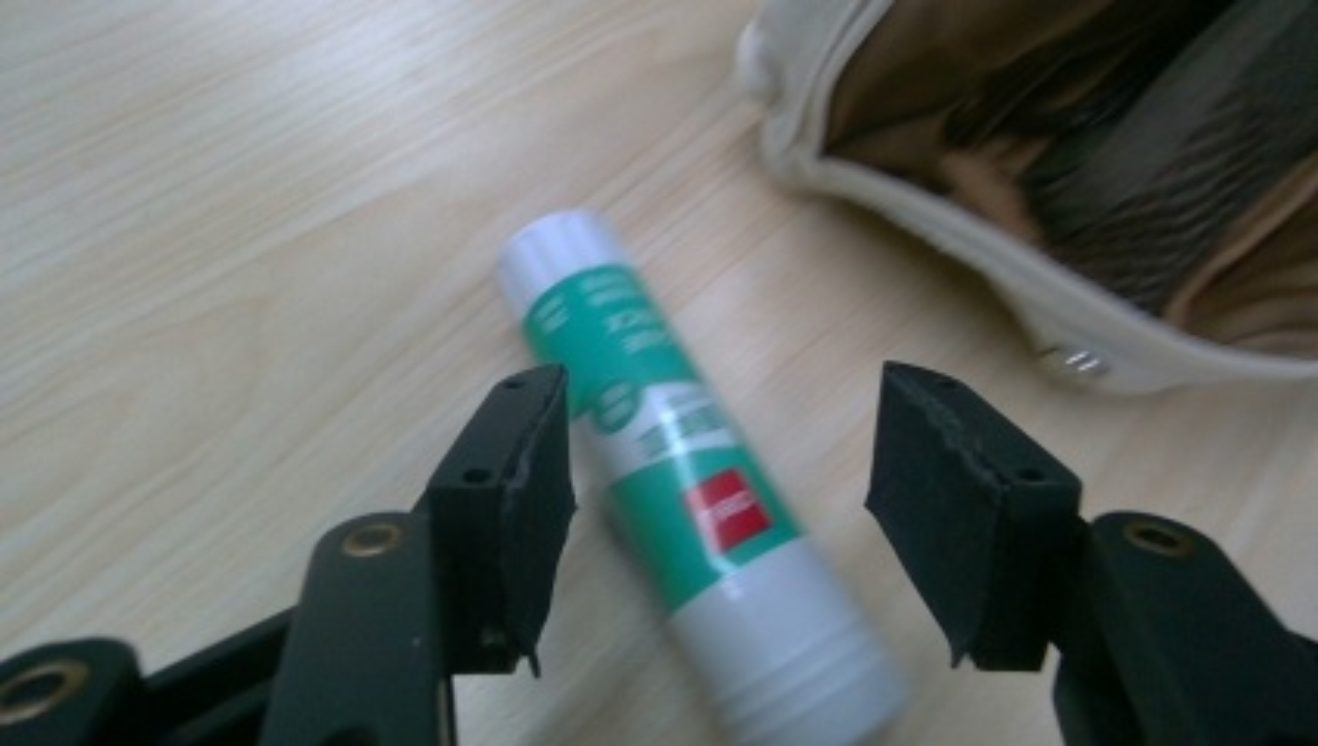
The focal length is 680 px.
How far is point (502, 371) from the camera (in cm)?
14.0
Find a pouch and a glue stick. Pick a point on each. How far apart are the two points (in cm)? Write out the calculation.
Pouch: pixel (1077, 135), depth ≈ 11.5 cm
Glue stick: pixel (775, 635), depth ≈ 9.8 cm
Offset in the image plane ≈ 9.7 cm
Depth offset = 11.5 - 9.8 = 1.7 cm
Total distance = √(offset in the image plane² + depth offset²) = √(9.7² + 1.7²) = 9.8 cm
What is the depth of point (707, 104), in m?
0.178
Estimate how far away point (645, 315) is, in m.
0.120
